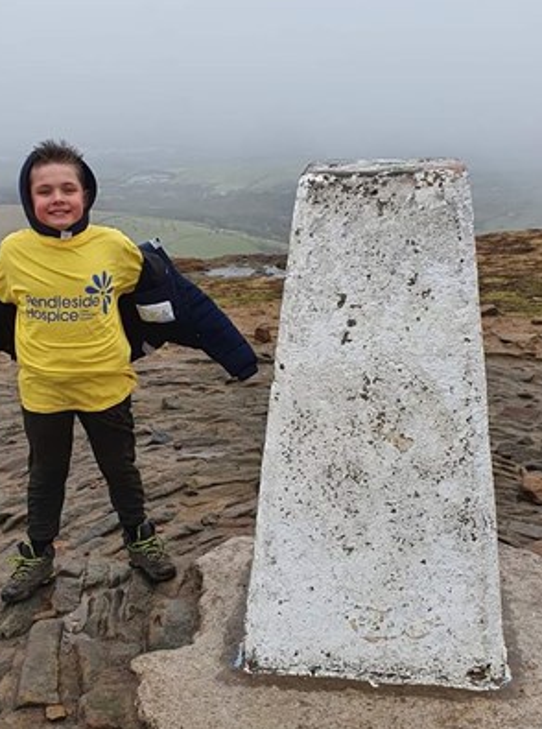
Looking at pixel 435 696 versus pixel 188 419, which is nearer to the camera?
pixel 435 696

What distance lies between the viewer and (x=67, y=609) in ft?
15.8

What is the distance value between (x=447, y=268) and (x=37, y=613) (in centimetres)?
291

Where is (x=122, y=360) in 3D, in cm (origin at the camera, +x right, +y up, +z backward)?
(-78, 2, -455)

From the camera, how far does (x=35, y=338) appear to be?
174 inches

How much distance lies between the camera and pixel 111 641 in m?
4.49

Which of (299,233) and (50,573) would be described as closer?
(299,233)

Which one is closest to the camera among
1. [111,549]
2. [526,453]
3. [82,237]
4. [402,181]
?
[402,181]

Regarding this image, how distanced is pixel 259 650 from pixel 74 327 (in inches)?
70.7

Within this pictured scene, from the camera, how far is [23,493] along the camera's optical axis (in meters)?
6.60

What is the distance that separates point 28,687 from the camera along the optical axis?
4.14 meters

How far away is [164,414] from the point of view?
8.56 m

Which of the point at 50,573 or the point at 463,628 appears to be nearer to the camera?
the point at 463,628

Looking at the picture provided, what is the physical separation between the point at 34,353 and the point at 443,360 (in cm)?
207

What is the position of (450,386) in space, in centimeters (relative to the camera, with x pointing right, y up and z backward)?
(76, -9, -375)

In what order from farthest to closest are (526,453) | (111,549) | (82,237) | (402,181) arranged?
(526,453), (111,549), (82,237), (402,181)

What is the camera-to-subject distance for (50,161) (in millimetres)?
4315

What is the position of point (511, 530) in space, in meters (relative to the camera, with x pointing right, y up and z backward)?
(1.50, -1.04, -5.56)

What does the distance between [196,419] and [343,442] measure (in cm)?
466

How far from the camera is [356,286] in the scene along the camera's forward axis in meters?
3.77

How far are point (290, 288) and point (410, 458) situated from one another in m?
0.90

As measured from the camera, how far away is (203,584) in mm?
4804

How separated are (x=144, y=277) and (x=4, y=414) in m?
4.57
